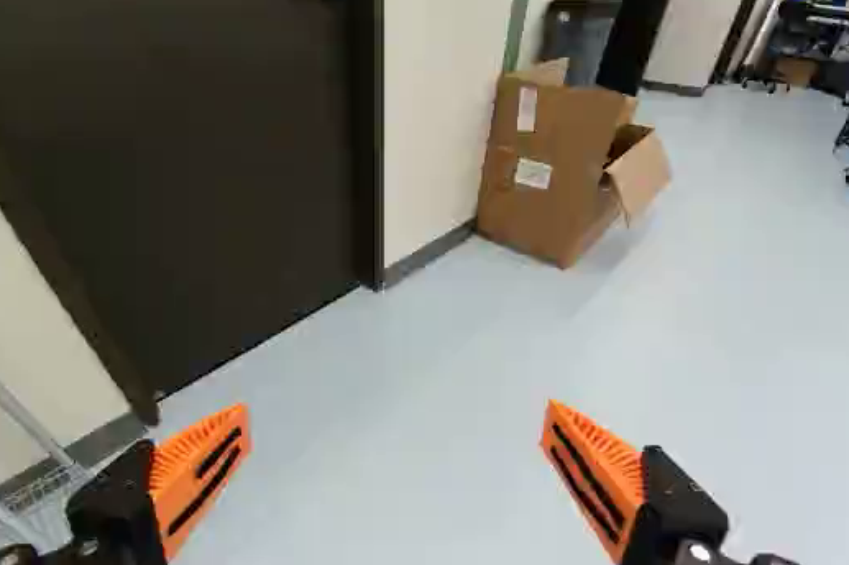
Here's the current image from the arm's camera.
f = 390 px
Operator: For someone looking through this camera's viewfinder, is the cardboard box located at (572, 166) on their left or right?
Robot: Right.
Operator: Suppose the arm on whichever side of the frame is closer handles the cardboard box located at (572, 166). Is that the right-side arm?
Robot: Yes.
